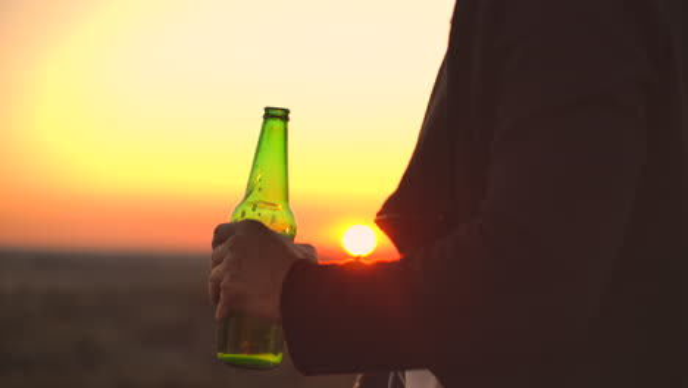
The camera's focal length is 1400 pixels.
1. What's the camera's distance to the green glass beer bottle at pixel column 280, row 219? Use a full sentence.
From the lens, the green glass beer bottle at pixel column 280, row 219 is about 1293 mm away.
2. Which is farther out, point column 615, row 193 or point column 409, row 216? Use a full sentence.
Comparing how far point column 615, row 193 and point column 409, row 216 are from the camera, the farther is point column 409, row 216.
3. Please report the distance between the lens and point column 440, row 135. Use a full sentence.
The range from the camera to point column 440, row 135 is 894 mm.
